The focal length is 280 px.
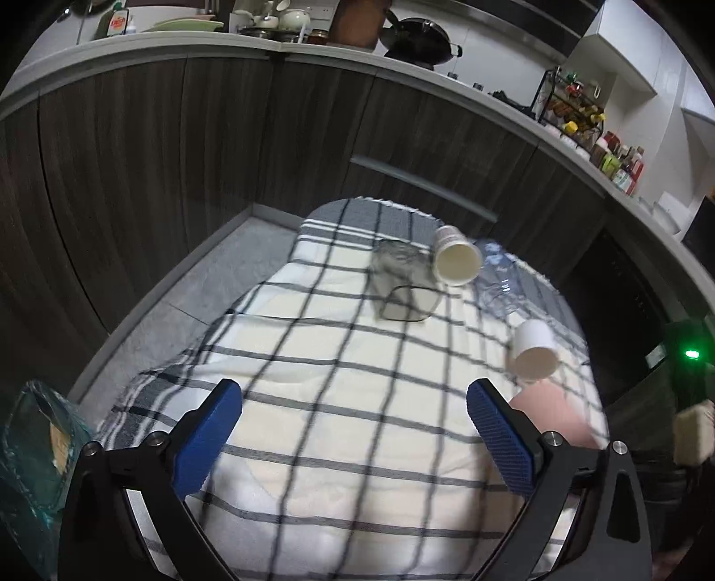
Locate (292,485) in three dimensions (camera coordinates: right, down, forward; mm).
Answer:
(-48, 139, 174)

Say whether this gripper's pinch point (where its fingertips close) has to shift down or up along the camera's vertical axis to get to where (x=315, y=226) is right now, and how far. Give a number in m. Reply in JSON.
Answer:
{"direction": "up", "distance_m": 0.155}

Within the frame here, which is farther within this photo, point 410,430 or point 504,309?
point 504,309

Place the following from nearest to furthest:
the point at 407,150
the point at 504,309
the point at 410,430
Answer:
1. the point at 410,430
2. the point at 504,309
3. the point at 407,150

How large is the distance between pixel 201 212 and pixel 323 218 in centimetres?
62.5

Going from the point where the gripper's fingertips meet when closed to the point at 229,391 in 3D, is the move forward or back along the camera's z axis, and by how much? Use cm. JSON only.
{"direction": "back", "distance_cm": 3.4}

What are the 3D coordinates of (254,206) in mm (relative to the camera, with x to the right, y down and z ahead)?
(-458, -451, 1158)

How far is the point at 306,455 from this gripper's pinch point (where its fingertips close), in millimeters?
115

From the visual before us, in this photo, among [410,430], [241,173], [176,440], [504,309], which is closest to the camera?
[176,440]

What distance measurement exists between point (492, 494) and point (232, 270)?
1025mm

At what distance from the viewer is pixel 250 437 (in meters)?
0.192

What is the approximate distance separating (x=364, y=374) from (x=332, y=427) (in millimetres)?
65

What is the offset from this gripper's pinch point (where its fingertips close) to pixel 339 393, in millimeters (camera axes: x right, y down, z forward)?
(-13, 47, 113)

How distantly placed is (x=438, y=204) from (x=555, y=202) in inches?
18.41

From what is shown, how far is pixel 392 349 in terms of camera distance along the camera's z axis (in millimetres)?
295

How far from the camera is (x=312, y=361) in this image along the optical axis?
258mm

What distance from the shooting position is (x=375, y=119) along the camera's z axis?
2.586ft

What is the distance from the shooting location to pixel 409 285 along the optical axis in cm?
35.4

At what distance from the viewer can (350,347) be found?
0.922ft

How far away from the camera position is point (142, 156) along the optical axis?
441 millimetres

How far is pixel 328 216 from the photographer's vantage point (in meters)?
0.447

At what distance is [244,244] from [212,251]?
14.1cm

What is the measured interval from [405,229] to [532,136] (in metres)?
0.679

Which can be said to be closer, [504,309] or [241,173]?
[504,309]

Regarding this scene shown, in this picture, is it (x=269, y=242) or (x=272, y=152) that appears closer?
(x=272, y=152)

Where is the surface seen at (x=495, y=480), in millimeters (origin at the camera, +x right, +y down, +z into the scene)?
(142, 177, 207)

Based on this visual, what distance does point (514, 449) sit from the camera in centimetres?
6.8
